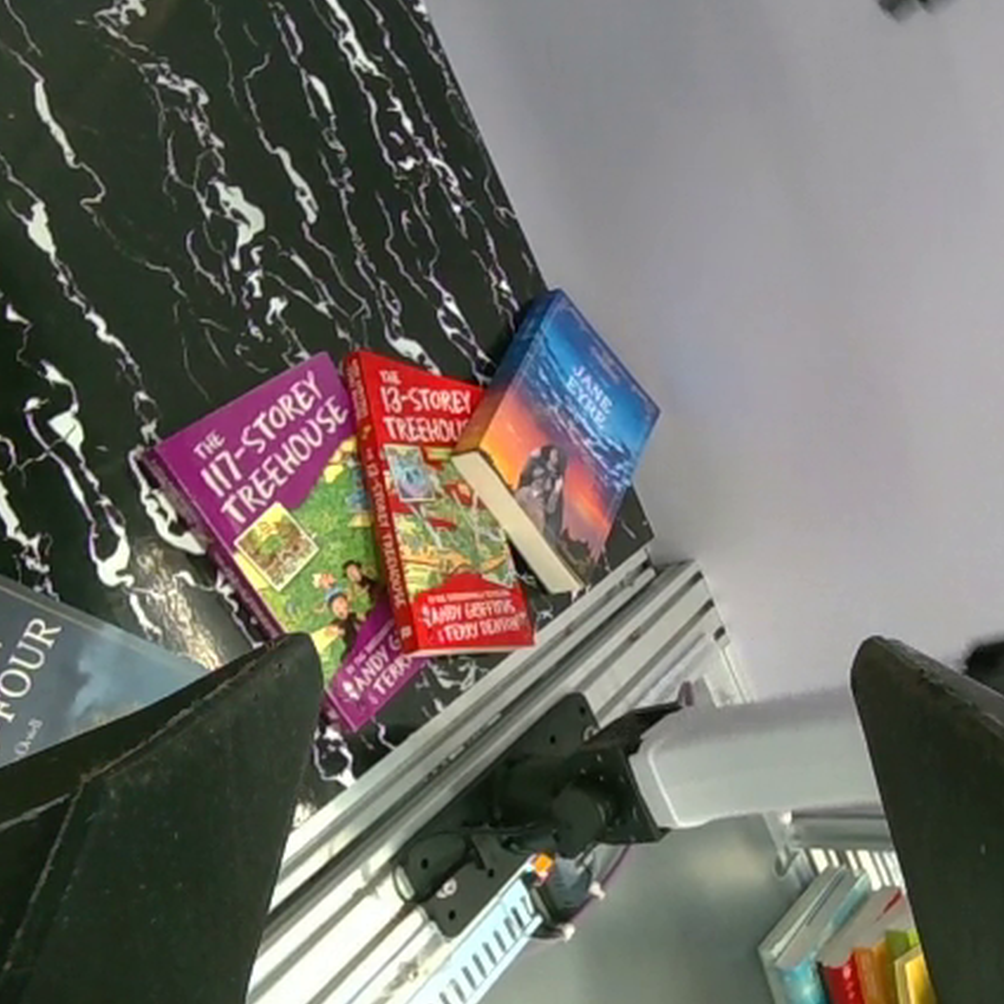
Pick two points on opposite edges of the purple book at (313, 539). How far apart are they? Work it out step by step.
Actual span ≈ 19.5 cm
Endpoints: (235, 402), (398, 687)
Apparent span = √((398 - 235)² + (687 - 402)²) = 328 px
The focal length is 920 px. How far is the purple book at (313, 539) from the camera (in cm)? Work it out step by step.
Distance = focal length × actual span / apparent span = 920 × 19.5 / 328 = 54.7 cm
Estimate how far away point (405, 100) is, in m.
0.710
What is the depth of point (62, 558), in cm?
46.4
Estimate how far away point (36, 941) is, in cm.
7.2
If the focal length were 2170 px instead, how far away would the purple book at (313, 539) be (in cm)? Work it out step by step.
Distance = focal length × actual span / apparent span = 2170 × 19.5 / 328 = 129.0 cm
